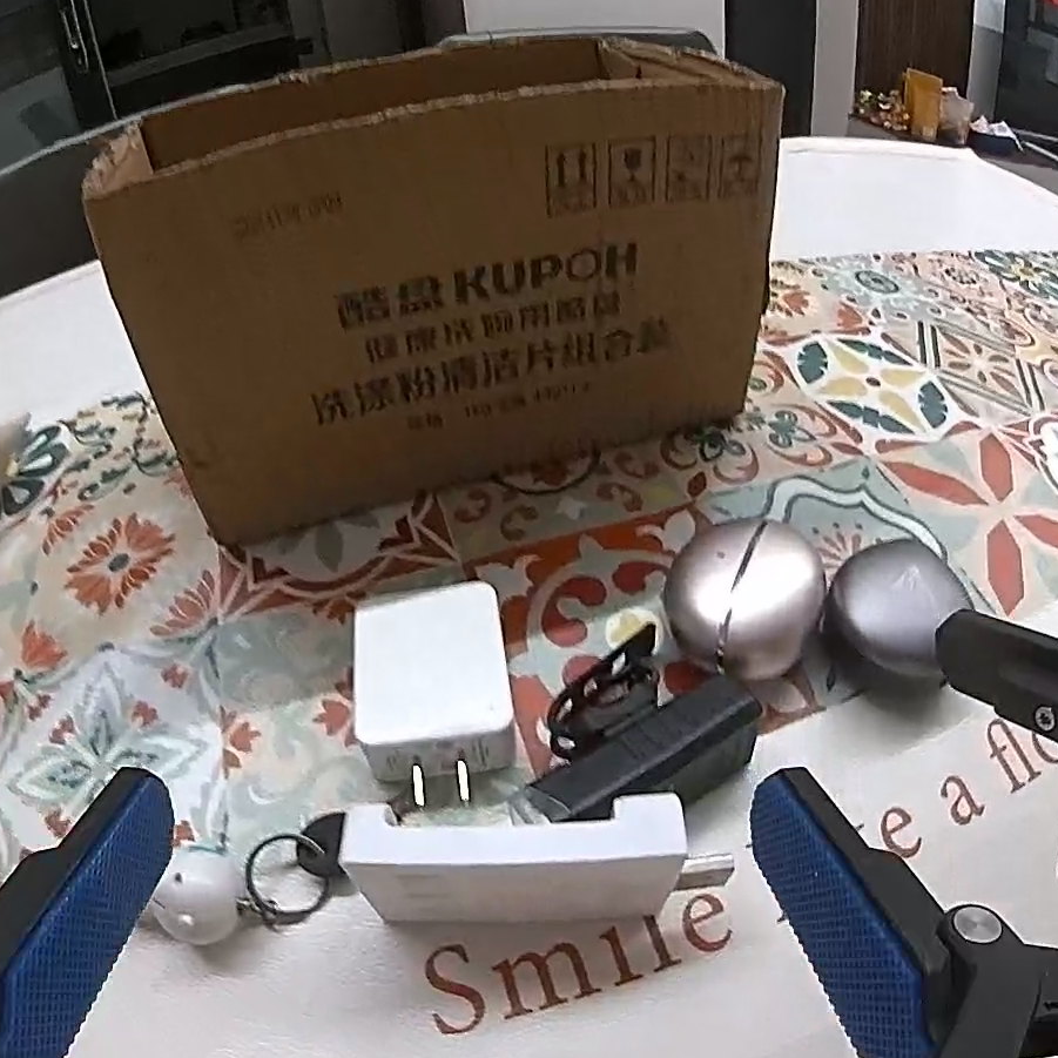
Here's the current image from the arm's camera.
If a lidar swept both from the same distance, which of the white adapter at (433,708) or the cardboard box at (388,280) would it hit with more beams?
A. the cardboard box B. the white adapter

A

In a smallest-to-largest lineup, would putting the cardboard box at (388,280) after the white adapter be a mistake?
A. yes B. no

B

